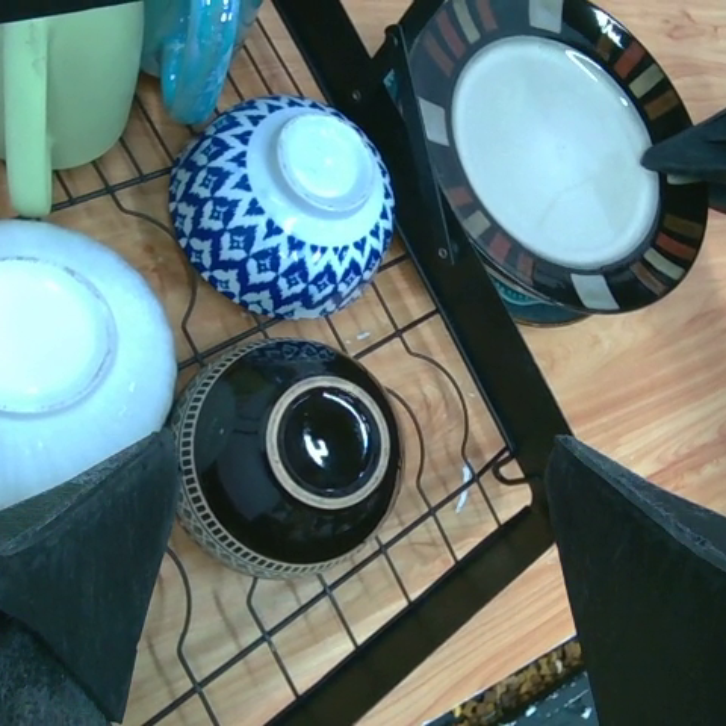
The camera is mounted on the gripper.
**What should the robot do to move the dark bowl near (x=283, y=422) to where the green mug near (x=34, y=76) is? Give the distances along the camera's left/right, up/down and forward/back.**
left 8.0 cm, up 12.0 cm and back 3.4 cm

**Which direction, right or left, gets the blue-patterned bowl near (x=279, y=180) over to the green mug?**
left

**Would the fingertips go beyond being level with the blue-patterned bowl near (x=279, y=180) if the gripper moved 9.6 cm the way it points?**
no

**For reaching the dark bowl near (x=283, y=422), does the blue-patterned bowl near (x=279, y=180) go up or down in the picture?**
down

